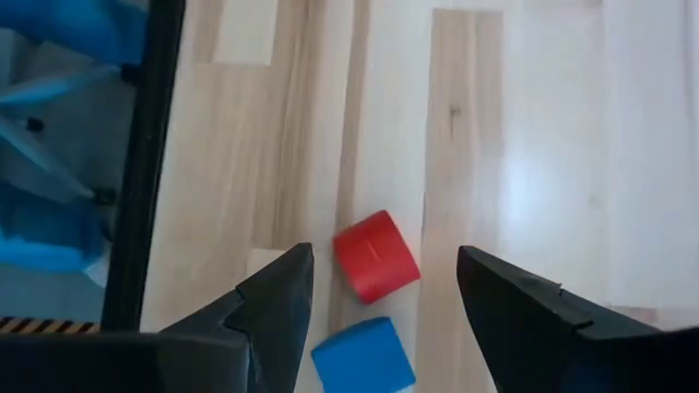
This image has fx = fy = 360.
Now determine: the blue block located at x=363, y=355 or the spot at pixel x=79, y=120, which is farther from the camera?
The spot at pixel x=79, y=120.
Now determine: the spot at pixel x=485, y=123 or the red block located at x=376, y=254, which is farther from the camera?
The spot at pixel x=485, y=123.
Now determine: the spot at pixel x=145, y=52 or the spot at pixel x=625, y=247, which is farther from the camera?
The spot at pixel x=145, y=52.
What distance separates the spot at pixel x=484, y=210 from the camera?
About 177 millimetres.
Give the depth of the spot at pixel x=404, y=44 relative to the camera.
About 192 millimetres.
